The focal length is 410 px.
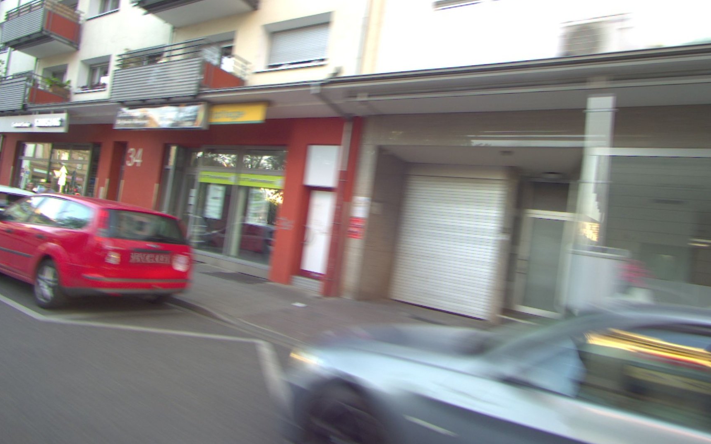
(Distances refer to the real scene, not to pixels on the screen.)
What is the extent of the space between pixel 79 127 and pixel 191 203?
269 inches

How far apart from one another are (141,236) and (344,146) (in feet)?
14.5

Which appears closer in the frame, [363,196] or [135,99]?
[363,196]

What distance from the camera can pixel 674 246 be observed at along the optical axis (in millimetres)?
9768

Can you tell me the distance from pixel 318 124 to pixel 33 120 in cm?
1213

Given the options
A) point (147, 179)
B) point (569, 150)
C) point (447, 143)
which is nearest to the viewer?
point (569, 150)

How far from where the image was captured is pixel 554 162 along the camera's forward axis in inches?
298

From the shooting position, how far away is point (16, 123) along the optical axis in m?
15.9

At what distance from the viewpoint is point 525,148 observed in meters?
7.04

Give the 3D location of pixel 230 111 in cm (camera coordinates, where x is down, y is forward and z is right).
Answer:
(-246, 959, -287)

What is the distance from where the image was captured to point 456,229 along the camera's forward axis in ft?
30.0

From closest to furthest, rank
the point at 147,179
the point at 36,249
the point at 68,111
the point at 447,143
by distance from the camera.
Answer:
the point at 36,249 < the point at 447,143 < the point at 147,179 < the point at 68,111

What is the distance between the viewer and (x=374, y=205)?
886 centimetres

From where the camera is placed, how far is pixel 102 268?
17.3 ft

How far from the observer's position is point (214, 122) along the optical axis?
9908mm

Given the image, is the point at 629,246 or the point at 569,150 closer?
the point at 569,150

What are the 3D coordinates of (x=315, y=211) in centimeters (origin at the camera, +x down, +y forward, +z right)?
(-24, 967, -92)

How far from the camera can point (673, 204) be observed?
32.8 feet

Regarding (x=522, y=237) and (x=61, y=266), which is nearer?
(x=61, y=266)

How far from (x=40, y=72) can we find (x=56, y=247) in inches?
674

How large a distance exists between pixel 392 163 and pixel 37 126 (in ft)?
43.2

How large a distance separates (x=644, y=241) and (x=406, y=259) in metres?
6.17

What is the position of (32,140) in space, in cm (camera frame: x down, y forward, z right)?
(-333, 1789, -1364)
